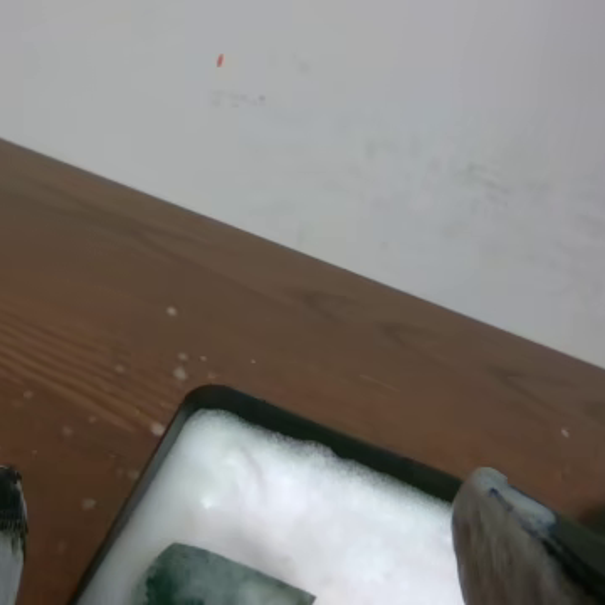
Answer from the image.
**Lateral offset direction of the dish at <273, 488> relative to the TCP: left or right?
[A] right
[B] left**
[A] right

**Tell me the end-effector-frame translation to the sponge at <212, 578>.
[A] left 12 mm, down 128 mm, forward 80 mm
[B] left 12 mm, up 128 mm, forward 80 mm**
[A] left 12 mm, down 128 mm, forward 80 mm

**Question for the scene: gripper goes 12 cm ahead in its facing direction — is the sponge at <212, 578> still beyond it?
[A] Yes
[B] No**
[B] No

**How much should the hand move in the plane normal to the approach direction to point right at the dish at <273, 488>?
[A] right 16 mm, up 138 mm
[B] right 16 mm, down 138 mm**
[B] right 16 mm, down 138 mm

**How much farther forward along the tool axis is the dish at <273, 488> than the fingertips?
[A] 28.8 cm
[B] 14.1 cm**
[B] 14.1 cm

